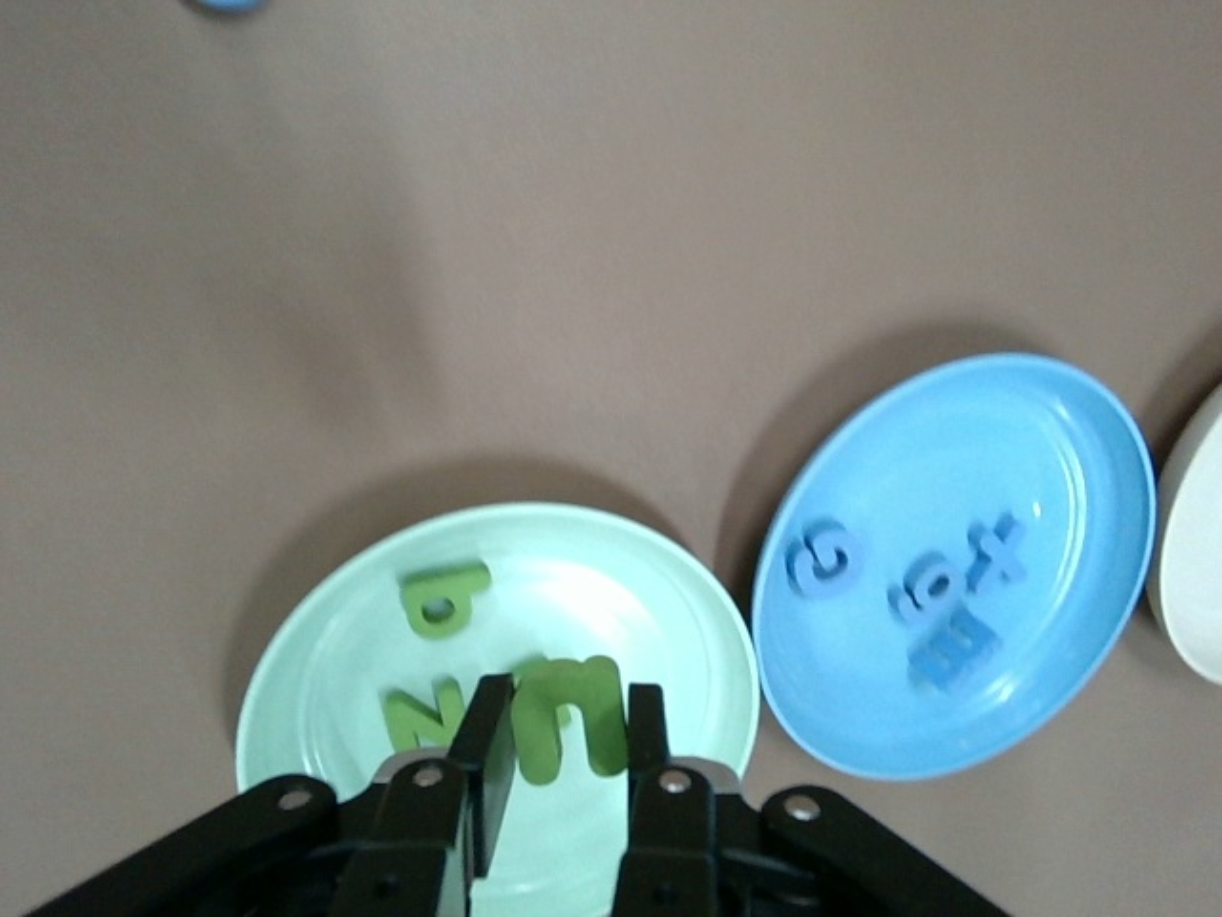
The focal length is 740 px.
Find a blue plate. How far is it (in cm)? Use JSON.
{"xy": [957, 558], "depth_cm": 33.9}
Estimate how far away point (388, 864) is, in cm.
9.0
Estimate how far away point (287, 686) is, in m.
0.26
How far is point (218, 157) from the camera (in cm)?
22.2
